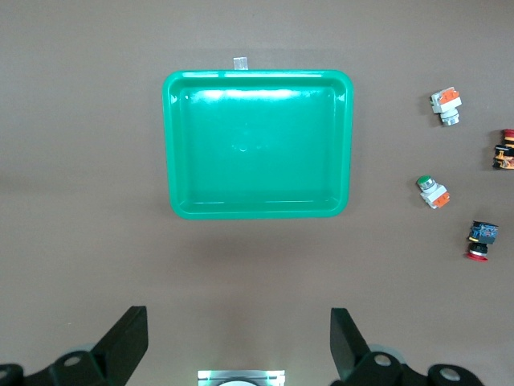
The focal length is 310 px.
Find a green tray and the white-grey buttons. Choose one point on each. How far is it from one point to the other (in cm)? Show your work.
Green tray: pixel (257, 80), depth ≈ 54.9 cm
White-grey buttons: pixel (432, 191), depth ≈ 60.1 cm
Offset across the image ≈ 39.3 cm
Depth offset = 60.1 - 54.9 = 5.2 cm
Distance = √(offset across the image² + depth offset²) = √(39.3² + 5.2²) = 39.6 cm
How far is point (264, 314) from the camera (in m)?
0.672
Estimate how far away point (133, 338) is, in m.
0.134
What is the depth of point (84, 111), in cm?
56.4
